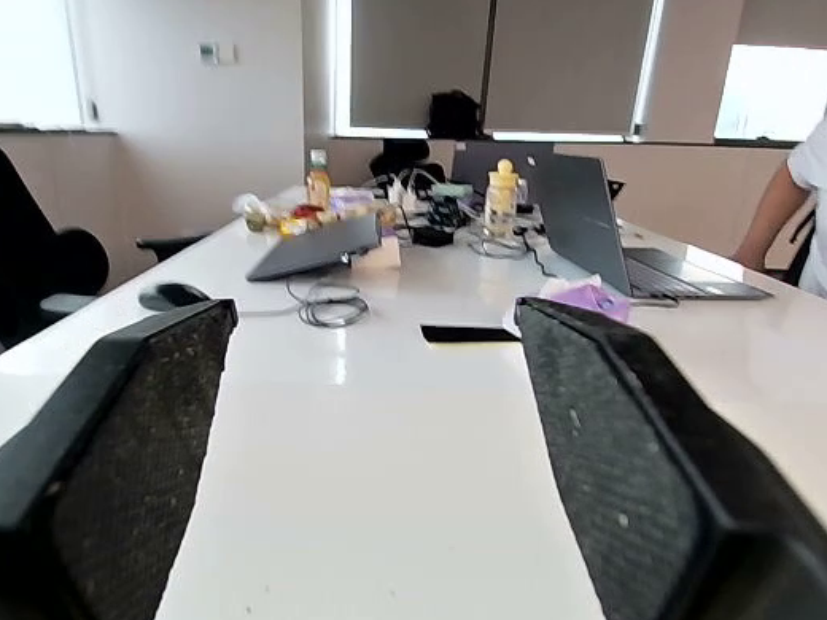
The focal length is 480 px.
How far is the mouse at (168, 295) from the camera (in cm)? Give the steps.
Real size: about 7.5 cm
Opposite edges: (141, 302), (197, 289)
Apparent size = sqrt((197 - 141)^2 + (302 - 289)^2) = 57 px
Depth = focal length * real size / apparent size = 480 * 7.5 / 57 = 63.2 cm
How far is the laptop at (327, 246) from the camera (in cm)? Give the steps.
Real size: about 24.3 cm
Opposite edges: (247, 273), (379, 229)
Apparent size = sqrt((379 - 247)^2 + (273 - 229)^2) = 139 px
Depth = focal length * real size / apparent size = 480 * 24.3 / 139 = 83.9 cm
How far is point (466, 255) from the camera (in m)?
1.007
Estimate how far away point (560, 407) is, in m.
0.079
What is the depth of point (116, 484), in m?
0.060
